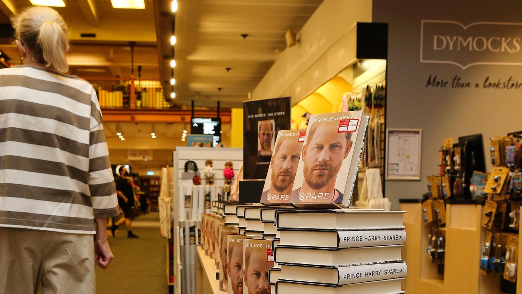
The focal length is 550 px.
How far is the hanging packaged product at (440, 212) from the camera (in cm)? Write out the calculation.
Endpoints: (438, 199), (442, 225)
True span ≈ 20.2 cm
Span in pixels = √((442 − 438)² + (225 − 199)²) = 26 px
Distance = focal length × true span / span in pixels = 550 × 20.2 / 26 = 427.3 cm
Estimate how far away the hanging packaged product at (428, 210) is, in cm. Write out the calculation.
Endpoints: (426, 200), (429, 223)
True span ≈ 18.4 cm
Span in pixels = √((429 − 426)² + (223 − 200)²) = 23 px
Distance = focal length × true span / span in pixels = 550 × 18.4 / 23 = 440.0 cm
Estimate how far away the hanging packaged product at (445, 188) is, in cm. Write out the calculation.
Endpoints: (445, 174), (447, 198)
True span ≈ 19.0 cm
Span in pixels = √((447 − 445)² + (198 − 174)²) = 24 px
Distance = focal length × true span / span in pixels = 550 × 19.0 / 24 = 435.4 cm
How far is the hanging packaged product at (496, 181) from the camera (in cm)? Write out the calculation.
Endpoints: (501, 166), (492, 194)
True span ≈ 18.2 cm
Span in pixels = √((501 − 492)² + (194 − 166)²) = 29 px
Distance = focal length × true span / span in pixels = 550 × 18.2 / 29 = 345.2 cm
